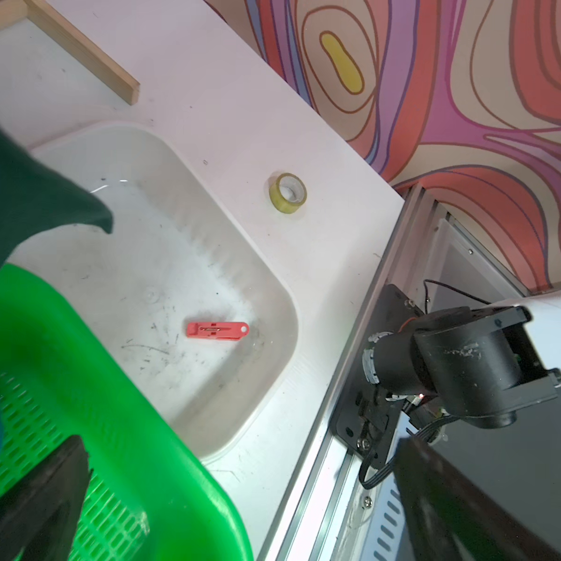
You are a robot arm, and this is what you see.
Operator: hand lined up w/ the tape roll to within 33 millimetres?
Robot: no
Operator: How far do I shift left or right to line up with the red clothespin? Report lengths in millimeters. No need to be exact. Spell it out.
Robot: eighteen millimetres to the left
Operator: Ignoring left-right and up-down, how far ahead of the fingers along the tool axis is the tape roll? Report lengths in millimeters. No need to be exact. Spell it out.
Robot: three hundred thirty-four millimetres
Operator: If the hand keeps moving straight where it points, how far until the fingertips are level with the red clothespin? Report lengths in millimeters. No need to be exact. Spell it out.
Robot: one hundred seventy-four millimetres
